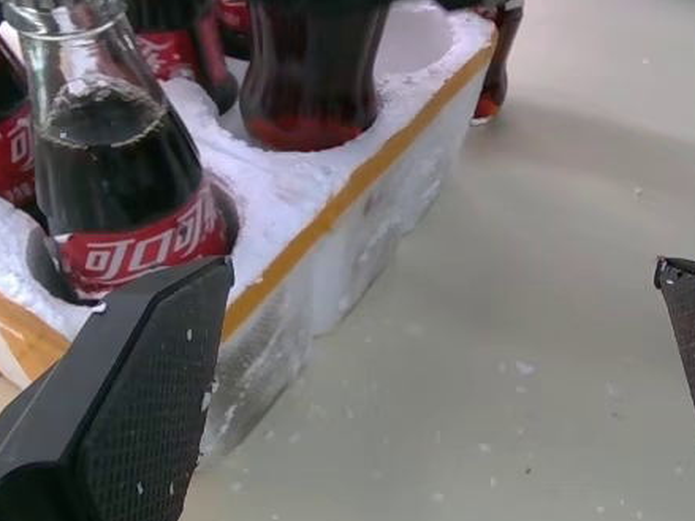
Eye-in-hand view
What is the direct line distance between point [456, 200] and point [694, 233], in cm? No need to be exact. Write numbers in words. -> Fourteen centimetres
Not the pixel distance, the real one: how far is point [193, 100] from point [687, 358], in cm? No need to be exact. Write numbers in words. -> Twenty-one centimetres
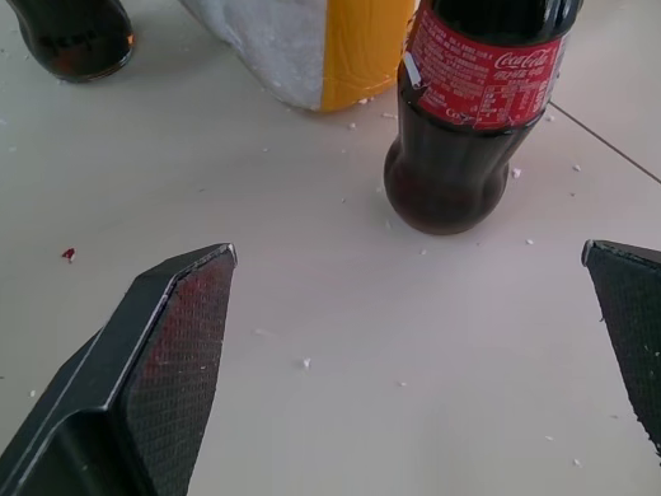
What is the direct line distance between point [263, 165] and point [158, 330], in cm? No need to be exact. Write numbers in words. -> Twenty centimetres
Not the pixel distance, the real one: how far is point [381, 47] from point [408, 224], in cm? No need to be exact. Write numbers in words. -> Nine centimetres
